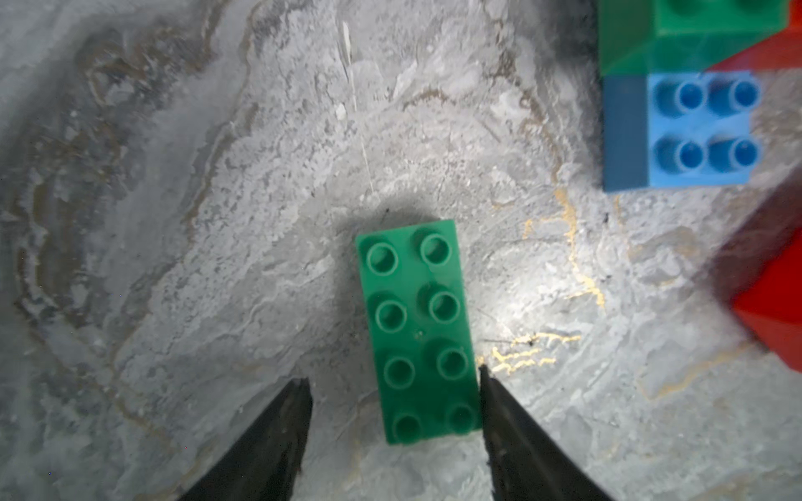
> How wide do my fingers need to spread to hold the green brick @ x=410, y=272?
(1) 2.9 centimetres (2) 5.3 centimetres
(1)
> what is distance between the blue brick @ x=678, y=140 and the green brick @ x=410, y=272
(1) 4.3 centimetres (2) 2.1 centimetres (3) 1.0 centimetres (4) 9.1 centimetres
(4)
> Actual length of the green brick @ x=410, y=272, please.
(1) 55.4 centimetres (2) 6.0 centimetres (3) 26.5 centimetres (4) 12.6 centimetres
(2)
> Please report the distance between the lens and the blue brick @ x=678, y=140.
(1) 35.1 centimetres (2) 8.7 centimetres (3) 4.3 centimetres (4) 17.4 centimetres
(2)
